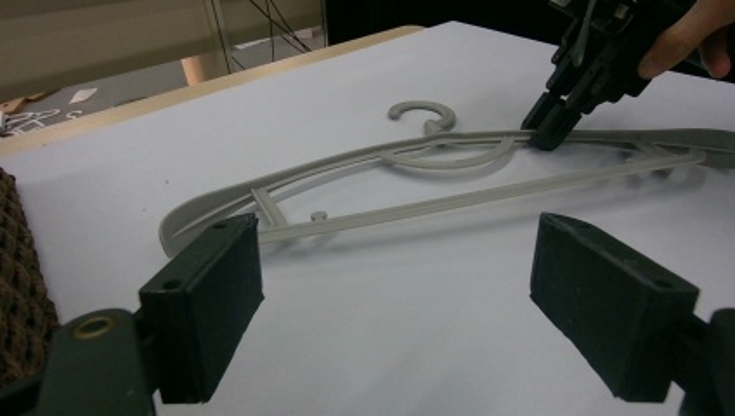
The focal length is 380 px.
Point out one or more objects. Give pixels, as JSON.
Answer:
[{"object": "hanger", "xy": [451, 201]}]

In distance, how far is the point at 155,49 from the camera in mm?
1412

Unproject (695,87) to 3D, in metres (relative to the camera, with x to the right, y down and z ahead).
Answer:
(0.370, -0.136, 0.420)

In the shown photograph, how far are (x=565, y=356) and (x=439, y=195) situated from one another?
0.444 ft

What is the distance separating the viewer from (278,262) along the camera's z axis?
0.764ft

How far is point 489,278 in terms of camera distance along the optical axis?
0.221 metres

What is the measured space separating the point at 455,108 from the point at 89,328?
37.7 cm

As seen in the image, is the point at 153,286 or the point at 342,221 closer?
the point at 153,286

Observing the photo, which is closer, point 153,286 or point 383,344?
point 153,286

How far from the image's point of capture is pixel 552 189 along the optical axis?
284 millimetres

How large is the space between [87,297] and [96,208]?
0.089m

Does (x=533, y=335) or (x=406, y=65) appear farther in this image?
(x=406, y=65)

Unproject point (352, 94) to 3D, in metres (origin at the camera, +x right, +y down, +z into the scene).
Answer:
(-0.016, -0.128, 0.422)

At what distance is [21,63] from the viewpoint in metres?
1.186

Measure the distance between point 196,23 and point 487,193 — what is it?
158.7cm

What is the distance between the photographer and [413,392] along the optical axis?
172 millimetres

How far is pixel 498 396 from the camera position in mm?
170

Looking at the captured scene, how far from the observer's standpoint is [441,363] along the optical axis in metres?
0.182
